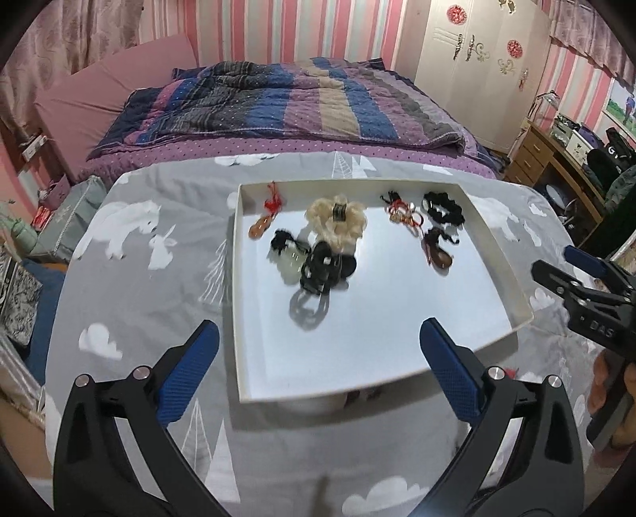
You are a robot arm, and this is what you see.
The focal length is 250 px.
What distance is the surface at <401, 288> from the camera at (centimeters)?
Roughly 25.7cm
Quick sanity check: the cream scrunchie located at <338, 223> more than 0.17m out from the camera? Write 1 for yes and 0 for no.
1
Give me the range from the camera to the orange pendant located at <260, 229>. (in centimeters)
Roughly 28.1cm
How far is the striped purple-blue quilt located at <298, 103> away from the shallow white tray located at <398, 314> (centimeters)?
Roughly 116.1cm
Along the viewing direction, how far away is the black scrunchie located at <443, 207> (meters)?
Roughly 0.330m
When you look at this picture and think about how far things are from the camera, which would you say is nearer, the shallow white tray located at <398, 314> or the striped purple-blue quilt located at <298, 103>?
The shallow white tray
